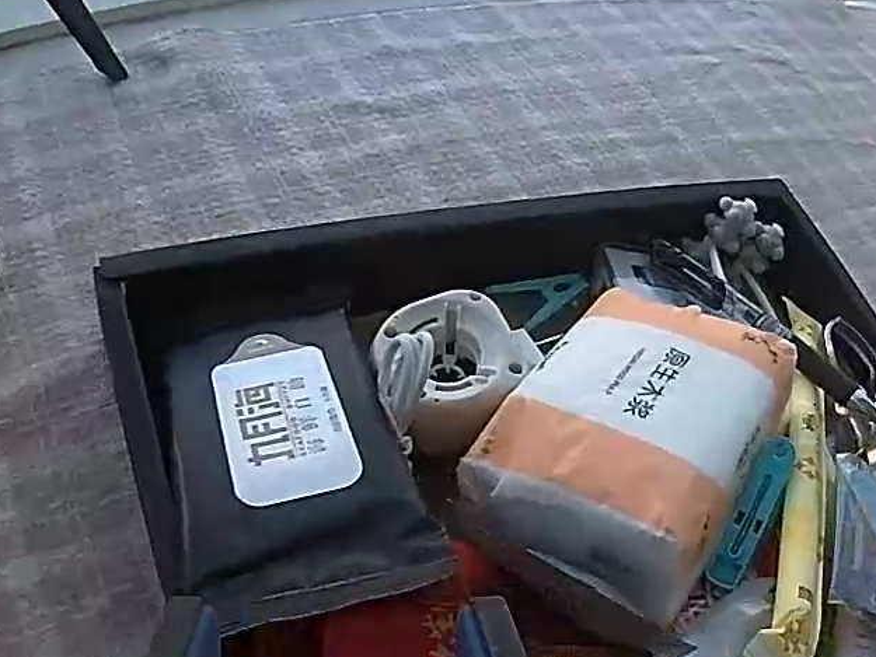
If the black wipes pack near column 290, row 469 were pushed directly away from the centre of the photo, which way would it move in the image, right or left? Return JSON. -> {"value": "left"}
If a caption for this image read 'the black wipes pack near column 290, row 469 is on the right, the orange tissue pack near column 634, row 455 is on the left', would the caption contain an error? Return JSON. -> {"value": "yes"}
